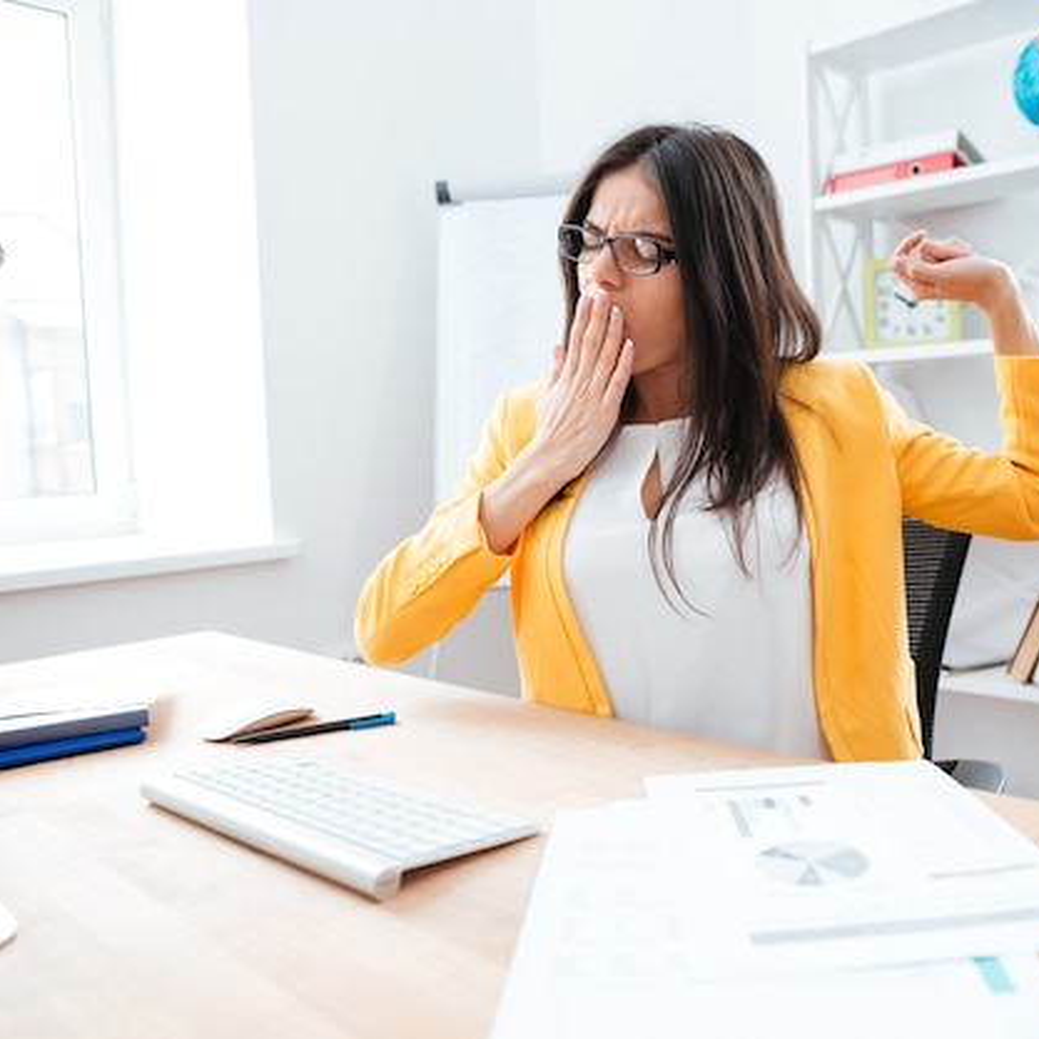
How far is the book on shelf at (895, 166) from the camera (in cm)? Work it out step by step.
Edges: (826, 176), (974, 145)
True size across the view ≈ 29.8 cm
Size in the image = √((974 - 826)² + (176 - 145)²) = 151 px
Focal length ≈ 1110 px
Depth = focal length · true size / size in the image = 1110 · 29.8 / 151 = 219.1 cm
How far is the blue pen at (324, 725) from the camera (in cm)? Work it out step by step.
Edges: (231, 740), (396, 717)
True size across the view ≈ 16.2 cm
Size in the image = √((396 - 231)² + (740 - 717)²) = 167 px
Depth = focal length · true size / size in the image = 1110 · 16.2 / 167 = 107.7 cm
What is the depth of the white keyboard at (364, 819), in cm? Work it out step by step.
Edges: (142, 782), (536, 834)
True size across the view ≈ 27.7 cm
Size in the image = √((536 - 142)² + (834 - 782)²) = 397 px
Depth = focal length · true size / size in the image = 1110 · 27.7 / 397 = 77.4 cm
